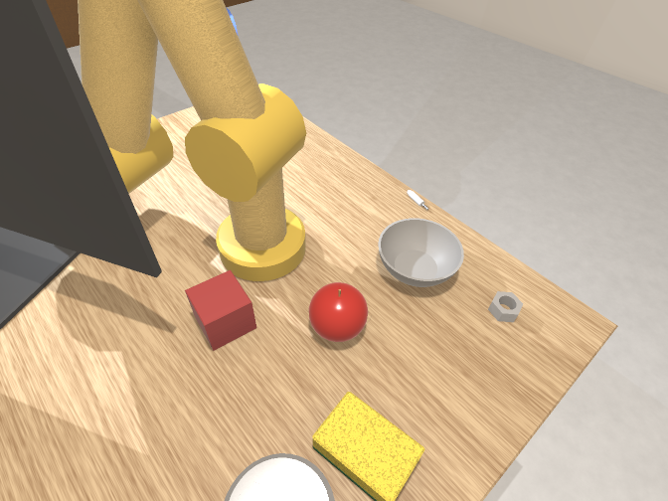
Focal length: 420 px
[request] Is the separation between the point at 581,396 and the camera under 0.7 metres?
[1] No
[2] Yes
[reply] 1
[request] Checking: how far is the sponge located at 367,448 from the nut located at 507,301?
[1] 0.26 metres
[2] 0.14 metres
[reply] 1
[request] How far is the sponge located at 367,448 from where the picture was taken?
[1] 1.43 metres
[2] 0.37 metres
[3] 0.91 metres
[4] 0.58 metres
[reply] 2
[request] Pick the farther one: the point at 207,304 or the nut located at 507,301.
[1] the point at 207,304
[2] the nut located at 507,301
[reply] 2
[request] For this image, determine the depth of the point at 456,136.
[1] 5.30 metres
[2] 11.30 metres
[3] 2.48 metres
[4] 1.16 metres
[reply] 3
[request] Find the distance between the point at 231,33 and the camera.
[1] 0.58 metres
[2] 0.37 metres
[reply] 2
